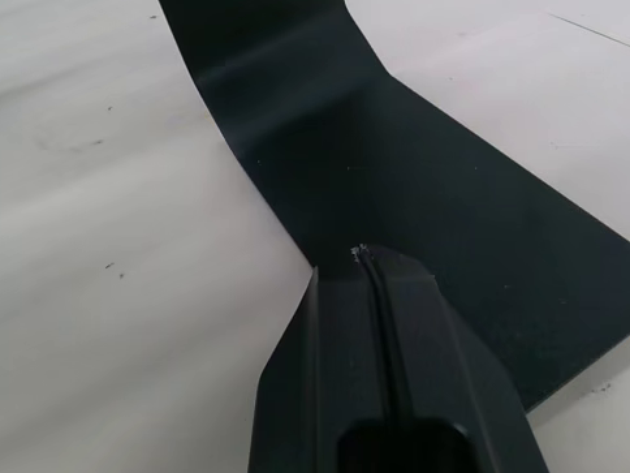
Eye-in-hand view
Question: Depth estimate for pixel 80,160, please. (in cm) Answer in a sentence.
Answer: Pixel 80,160 appears at a camera distance of 15.0 centimetres.

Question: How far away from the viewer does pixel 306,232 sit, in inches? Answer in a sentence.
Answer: In camera coordinates, pixel 306,232 has a depth of 4.7 inches.

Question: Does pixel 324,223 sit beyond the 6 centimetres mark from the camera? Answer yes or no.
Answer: Yes

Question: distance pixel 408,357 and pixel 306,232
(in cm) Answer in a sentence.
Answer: Going straight from pixel 408,357 to pixel 306,232 covers 5.8 centimetres.

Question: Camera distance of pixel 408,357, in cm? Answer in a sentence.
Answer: The distance from the camera to pixel 408,357 is 6.4 centimetres.

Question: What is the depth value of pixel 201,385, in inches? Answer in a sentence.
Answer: Measured from the camera, pixel 201,385 is 4.0 inches away.

